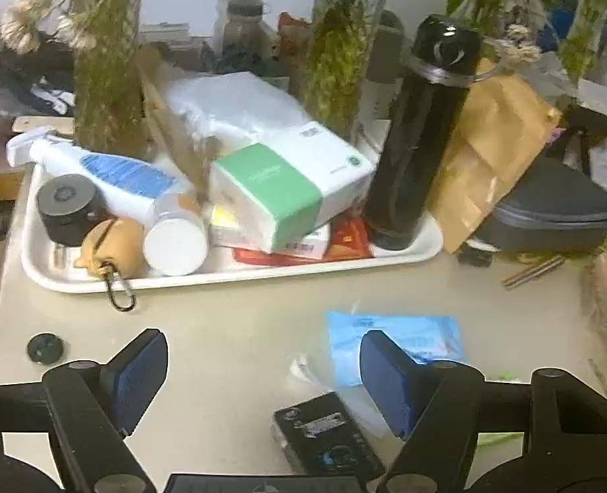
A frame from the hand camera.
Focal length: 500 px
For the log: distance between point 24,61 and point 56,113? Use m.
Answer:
0.131 m
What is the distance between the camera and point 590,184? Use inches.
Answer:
22.3 in
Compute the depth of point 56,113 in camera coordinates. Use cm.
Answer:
61.9 cm
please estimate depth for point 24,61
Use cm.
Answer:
64.1 cm
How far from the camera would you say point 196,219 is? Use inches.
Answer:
15.7 in
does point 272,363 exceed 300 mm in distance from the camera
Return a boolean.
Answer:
true
